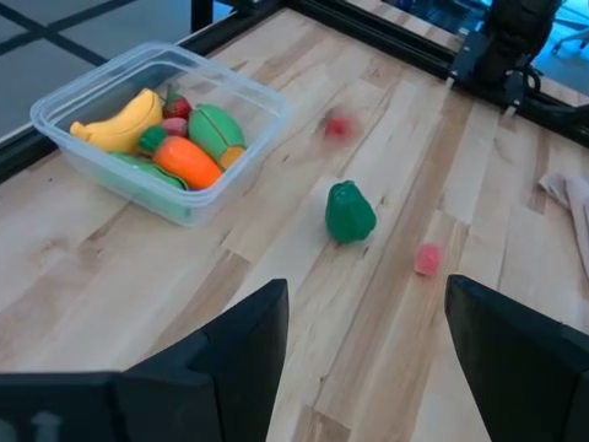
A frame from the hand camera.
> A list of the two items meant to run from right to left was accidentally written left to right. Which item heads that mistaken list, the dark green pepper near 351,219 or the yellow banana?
the yellow banana
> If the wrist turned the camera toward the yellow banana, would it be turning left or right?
left
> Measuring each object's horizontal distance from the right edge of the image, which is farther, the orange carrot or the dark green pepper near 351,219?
the orange carrot
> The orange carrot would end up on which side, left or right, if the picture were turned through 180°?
right
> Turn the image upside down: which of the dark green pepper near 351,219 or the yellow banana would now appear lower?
the yellow banana
